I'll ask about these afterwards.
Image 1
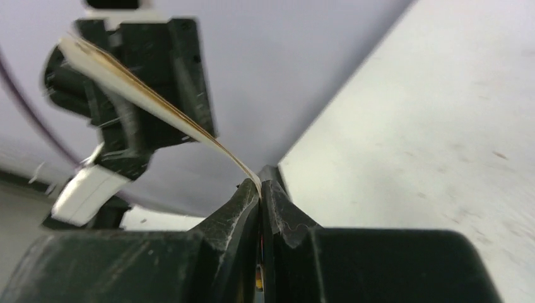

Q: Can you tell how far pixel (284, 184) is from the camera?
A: 72.0cm
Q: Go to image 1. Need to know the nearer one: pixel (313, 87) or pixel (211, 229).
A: pixel (211, 229)
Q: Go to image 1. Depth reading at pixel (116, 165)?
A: 34.1cm
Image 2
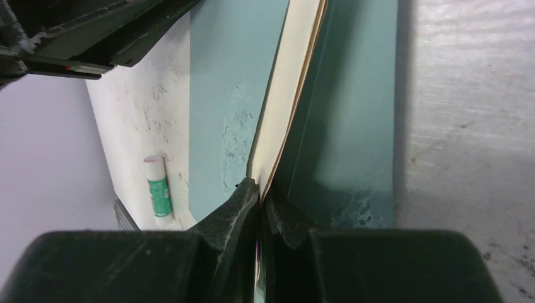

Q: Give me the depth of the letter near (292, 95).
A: 12.0cm
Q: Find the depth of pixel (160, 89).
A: 25.2cm
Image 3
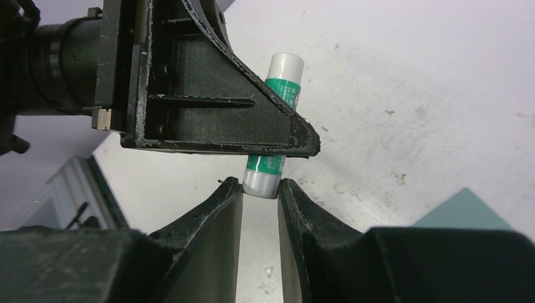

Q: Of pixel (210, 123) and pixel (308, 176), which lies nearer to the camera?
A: pixel (210, 123)
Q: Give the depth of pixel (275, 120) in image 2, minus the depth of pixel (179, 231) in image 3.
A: 5.6cm
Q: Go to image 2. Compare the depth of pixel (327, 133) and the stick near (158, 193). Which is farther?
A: the stick near (158, 193)
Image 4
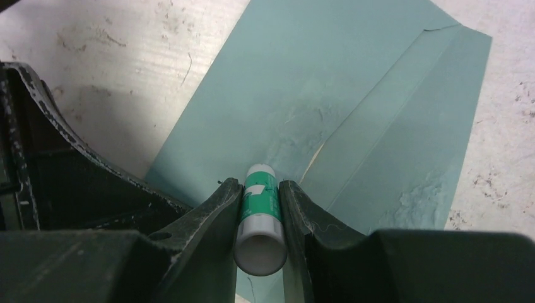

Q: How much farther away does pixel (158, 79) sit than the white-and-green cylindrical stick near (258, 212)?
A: 5.8cm
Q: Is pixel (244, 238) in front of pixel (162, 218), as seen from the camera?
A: yes
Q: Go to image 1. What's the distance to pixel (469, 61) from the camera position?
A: 43.2cm
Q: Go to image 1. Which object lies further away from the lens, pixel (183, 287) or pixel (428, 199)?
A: pixel (428, 199)
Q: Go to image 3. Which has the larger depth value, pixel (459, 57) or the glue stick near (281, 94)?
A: pixel (459, 57)
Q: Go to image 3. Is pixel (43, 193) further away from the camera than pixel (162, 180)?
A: yes
